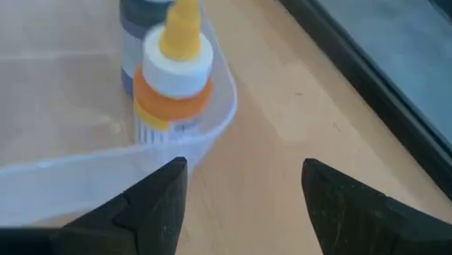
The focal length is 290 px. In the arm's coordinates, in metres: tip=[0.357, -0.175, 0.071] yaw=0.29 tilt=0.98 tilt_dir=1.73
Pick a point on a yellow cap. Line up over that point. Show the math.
Yellow cap: pixel (179, 44)
Spot straight below the gripper: (211, 233)
Error right in the picture ≈ -0.031 m
Error up in the picture ≈ 0.049 m
Picture right, in the arm's axes = (cos(yaw), sin(yaw)) = (cos(0.29), sin(0.29)) = (0.958, 0.286)
Picture up, in the arm's axes = (-sin(yaw), cos(yaw)) = (-0.286, 0.958)
Move = error right × picture right + error up × picture up = -0.031 × (0.958, 0.286) + 0.049 × (-0.286, 0.958) = (-0.044, 0.038) m
Target = tip + move = (0.357, -0.175) + (-0.044, 0.038) = (0.313, -0.137) m
Length of the move = √((-0.044)² + 0.038²) = 0.058 m
Lined up before moving (within 0.02 m)? 0.058 ≥ 0.02, so no
